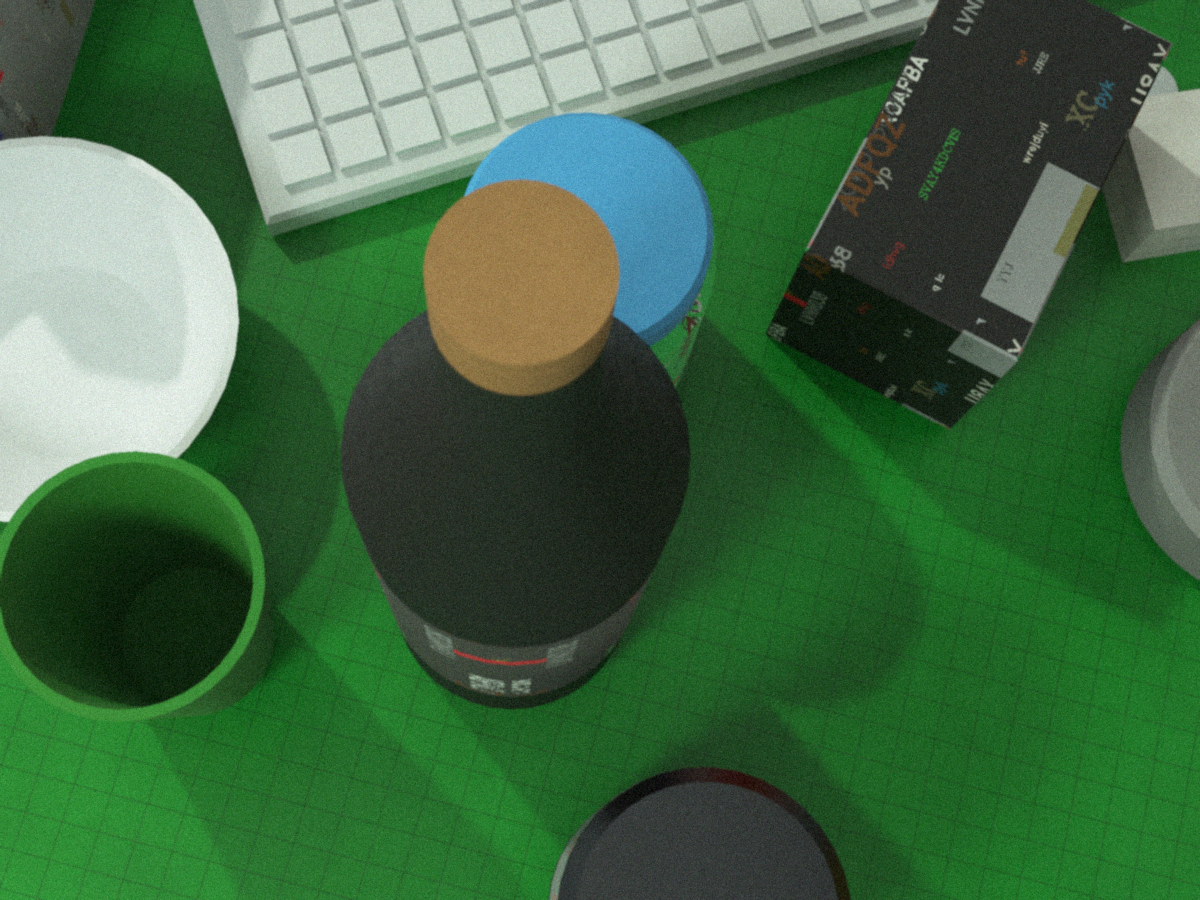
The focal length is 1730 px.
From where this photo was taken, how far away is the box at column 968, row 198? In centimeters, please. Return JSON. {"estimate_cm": 51.1}
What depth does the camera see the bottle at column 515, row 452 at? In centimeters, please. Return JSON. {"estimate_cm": 31.2}
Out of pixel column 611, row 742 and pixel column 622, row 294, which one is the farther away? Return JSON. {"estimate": "pixel column 611, row 742"}
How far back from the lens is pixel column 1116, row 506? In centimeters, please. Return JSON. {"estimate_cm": 57.3}
